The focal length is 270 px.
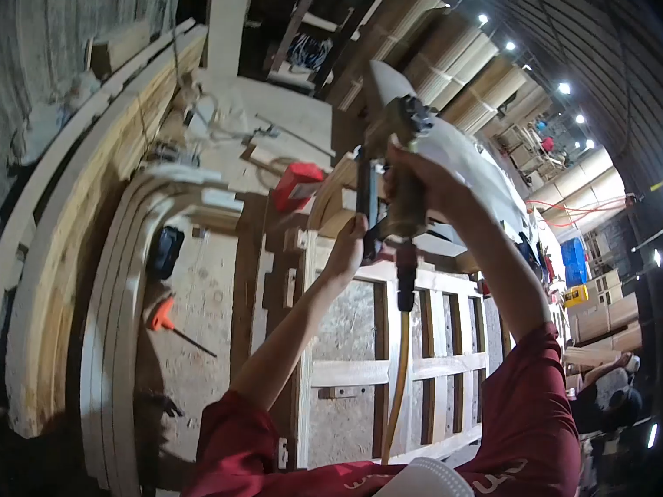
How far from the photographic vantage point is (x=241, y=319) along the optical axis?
0.484 m

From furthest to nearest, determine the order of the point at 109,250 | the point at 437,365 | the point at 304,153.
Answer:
the point at 304,153 > the point at 437,365 > the point at 109,250

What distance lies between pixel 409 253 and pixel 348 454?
16.99 inches

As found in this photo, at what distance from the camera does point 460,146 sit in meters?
1.242

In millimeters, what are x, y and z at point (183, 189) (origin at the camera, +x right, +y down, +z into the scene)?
(-294, -121, 467)

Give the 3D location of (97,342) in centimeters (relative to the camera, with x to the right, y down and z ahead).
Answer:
(-35.1, 14.3, 26.8)

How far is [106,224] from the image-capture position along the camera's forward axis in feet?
1.304

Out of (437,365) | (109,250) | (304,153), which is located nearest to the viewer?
(109,250)

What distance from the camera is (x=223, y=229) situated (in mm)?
543

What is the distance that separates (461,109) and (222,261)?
222.1 centimetres

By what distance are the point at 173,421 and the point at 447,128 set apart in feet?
5.374

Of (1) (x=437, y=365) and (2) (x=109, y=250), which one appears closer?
(2) (x=109, y=250)

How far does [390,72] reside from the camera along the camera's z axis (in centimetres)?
103.2

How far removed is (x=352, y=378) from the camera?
1.536 ft

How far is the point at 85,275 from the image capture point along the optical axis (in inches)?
12.33

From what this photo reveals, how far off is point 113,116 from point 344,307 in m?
0.592

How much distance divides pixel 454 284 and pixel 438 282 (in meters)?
0.076

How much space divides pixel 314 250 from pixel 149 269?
1.101ft

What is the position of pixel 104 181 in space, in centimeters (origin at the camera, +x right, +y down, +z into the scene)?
(-41.1, -12.6, 34.4)

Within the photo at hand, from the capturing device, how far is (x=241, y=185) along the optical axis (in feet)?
2.004

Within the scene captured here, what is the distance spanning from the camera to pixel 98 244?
36.8 cm
